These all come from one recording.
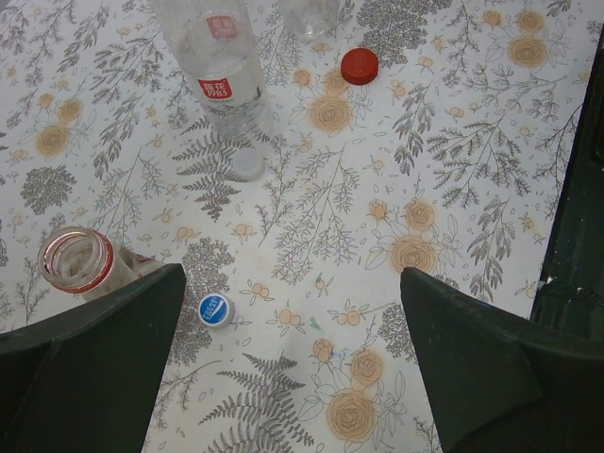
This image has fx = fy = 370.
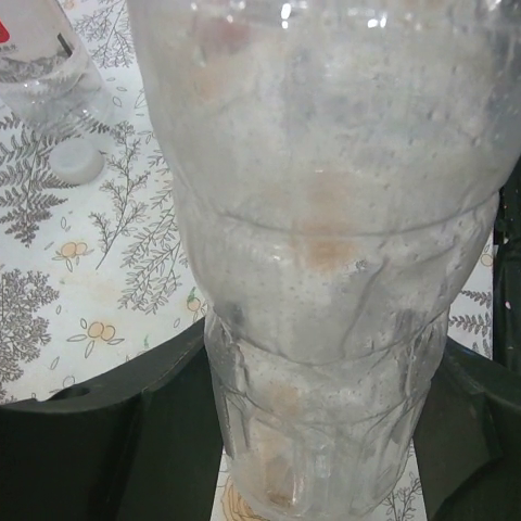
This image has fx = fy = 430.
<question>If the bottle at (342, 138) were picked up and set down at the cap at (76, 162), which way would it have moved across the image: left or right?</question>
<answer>left</answer>
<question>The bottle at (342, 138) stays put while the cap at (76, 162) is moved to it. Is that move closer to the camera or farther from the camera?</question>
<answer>closer</answer>
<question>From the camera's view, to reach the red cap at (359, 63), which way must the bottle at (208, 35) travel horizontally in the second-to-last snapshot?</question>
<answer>right</answer>
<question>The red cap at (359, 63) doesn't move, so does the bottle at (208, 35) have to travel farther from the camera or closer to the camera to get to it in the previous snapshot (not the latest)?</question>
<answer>farther</answer>
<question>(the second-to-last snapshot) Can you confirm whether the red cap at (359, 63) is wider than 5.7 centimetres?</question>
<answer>no</answer>
